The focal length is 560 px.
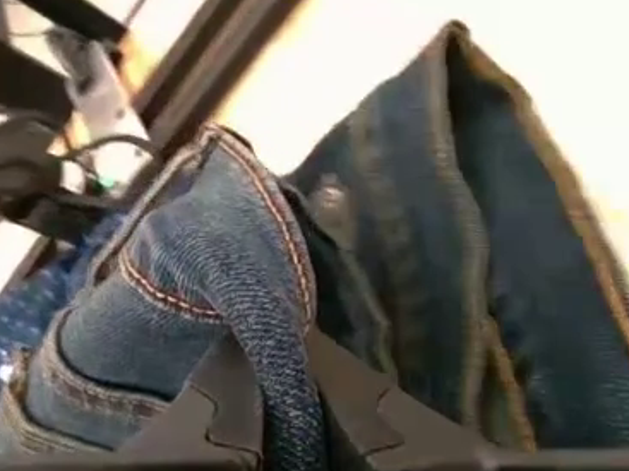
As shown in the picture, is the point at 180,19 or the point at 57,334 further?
the point at 180,19

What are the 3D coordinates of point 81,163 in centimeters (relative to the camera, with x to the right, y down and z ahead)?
(-18.4, -5.7, 41.8)

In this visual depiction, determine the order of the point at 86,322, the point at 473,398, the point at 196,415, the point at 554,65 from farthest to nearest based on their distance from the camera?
the point at 554,65 → the point at 473,398 → the point at 86,322 → the point at 196,415

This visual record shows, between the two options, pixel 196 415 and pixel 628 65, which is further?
pixel 628 65

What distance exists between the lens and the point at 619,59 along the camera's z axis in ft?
0.785

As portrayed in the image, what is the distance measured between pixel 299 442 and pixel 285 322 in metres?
0.019

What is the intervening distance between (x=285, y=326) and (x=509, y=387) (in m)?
0.123

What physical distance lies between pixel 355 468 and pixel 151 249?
60mm

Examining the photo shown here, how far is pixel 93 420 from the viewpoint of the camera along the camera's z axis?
10.3cm

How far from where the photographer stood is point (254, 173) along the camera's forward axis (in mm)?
106

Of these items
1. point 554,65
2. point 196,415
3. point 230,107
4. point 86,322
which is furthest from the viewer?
point 230,107

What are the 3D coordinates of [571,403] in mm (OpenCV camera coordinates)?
(76, 51, 181)

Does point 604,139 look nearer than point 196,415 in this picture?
No

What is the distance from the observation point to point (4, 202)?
343mm

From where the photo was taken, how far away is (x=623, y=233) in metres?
0.215

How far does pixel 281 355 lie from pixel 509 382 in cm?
12.7

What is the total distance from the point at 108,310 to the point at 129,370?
0.013 meters

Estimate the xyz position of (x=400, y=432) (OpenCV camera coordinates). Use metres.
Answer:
(0.009, 0.022, 0.064)

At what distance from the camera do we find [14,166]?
13.54 inches

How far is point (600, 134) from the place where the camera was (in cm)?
23.3

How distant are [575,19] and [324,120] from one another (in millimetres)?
127

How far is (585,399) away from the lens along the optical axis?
0.181 m

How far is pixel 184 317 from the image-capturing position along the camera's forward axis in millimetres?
98
